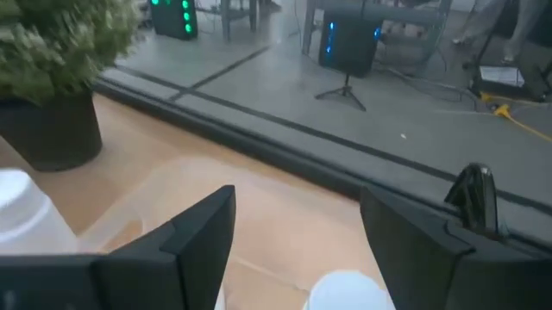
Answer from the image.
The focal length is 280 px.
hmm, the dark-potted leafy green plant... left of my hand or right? left
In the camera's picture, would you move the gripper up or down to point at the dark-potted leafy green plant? up
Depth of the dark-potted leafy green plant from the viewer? 17.8 centimetres
